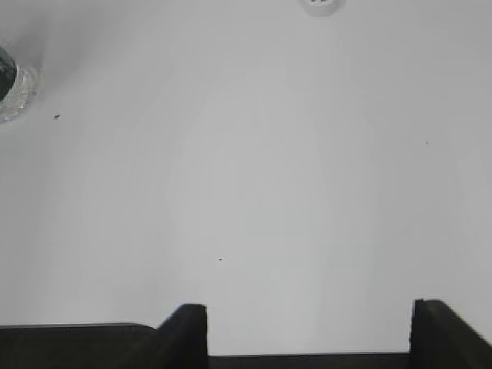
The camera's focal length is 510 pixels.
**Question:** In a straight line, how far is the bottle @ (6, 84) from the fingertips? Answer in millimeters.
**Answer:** About 364mm straight-line.

